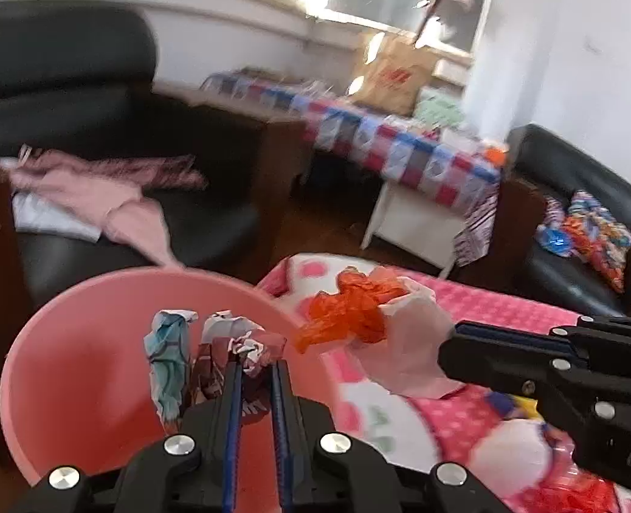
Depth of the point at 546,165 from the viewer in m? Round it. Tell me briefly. Maybe 1.5 m.
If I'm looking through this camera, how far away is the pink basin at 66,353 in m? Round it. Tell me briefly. 0.2 m from the camera.
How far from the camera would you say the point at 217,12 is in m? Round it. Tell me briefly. Approximately 1.3 m.
